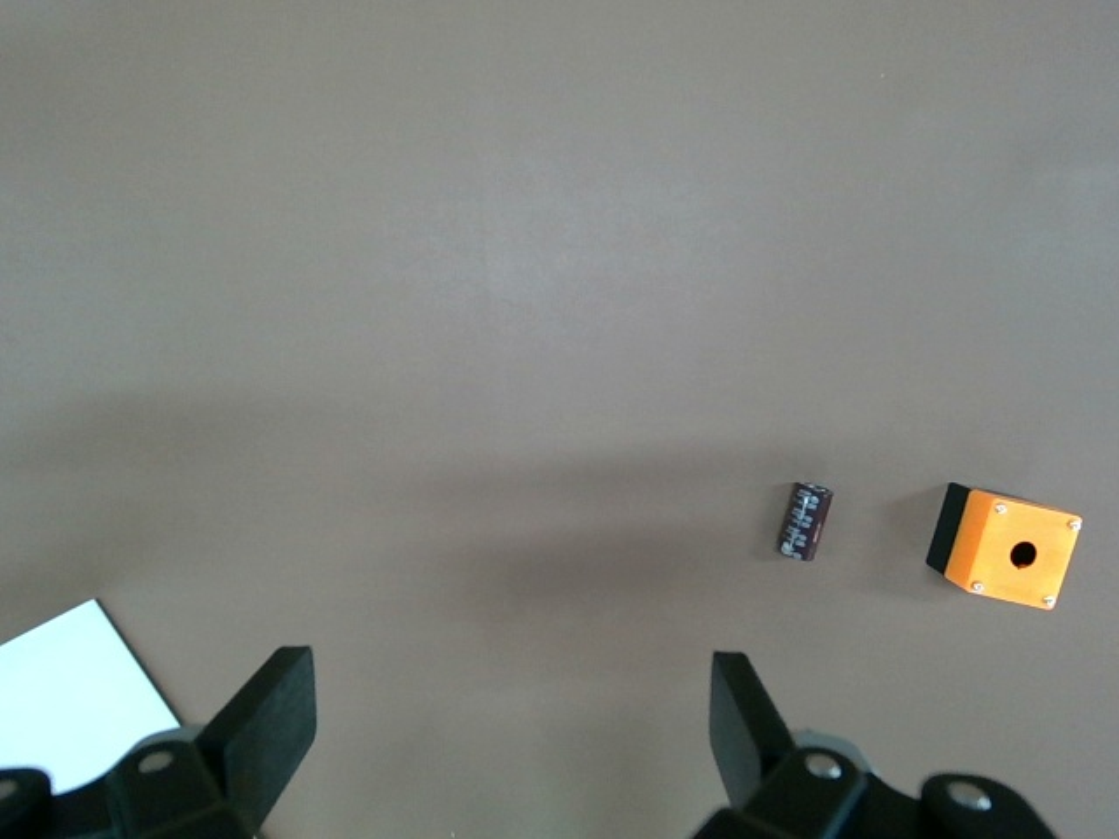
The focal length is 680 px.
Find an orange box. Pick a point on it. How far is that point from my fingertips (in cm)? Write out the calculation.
Where the fingertips would meet: pixel (519, 668), depth ≈ 16.4 cm
Orange box: pixel (1000, 546), depth ≈ 52.6 cm
Ahead = object depth - fingertip depth = 52.6 - 16.4 = 36.2 cm
Right of the fingertips ≈ 35.4 cm
Down from the fingertips ≈ 3.8 cm
Straight-line distance = sqrt(ahead^2 + right^2 + down^2) = sqrt(36.2^2 + 35.4^2 + 3.8^2) = 50.8 cm
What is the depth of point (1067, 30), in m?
0.530
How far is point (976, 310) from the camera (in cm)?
55.9
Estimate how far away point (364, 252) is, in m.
0.564
